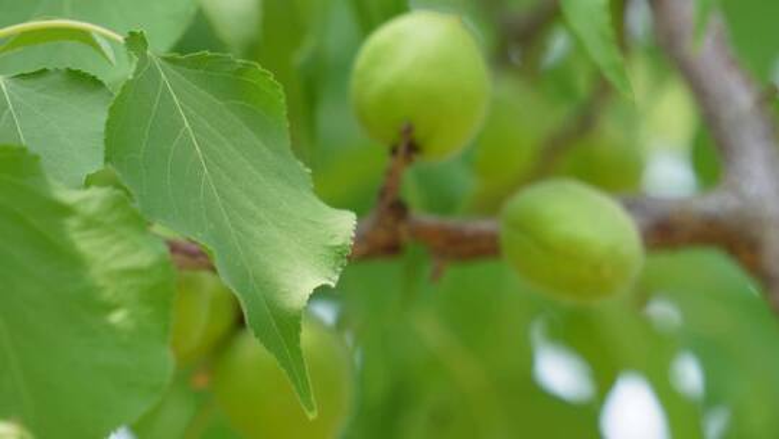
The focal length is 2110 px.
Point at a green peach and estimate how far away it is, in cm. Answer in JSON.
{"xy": [421, 83], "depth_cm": 48.7}
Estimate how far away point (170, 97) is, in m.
0.410
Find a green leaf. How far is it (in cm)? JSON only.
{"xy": [231, 185], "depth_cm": 40.8}
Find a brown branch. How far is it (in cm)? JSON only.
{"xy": [486, 234], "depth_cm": 54.4}
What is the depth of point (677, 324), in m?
0.753
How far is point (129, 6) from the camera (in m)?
0.438
